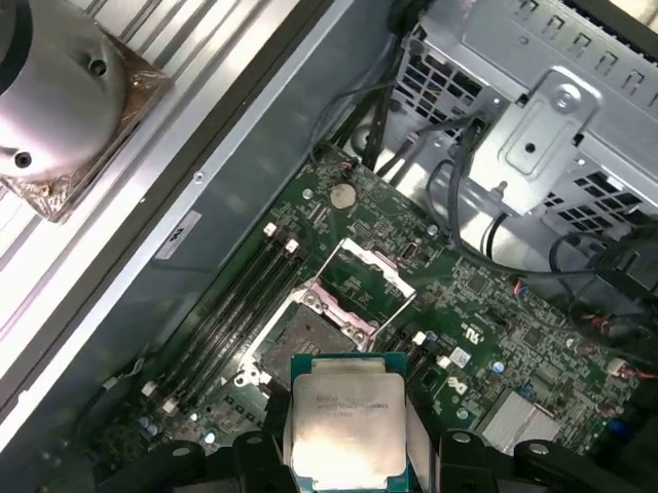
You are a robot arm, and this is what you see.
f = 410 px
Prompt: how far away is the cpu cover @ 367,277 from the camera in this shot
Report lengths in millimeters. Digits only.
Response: 314

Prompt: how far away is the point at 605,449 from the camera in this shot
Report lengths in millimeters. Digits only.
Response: 299

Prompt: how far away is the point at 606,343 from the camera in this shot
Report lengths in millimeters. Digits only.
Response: 302

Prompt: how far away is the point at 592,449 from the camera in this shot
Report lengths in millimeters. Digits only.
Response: 301

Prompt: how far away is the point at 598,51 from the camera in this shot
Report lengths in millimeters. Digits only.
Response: 240

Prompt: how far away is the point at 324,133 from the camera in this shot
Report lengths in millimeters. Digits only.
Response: 319

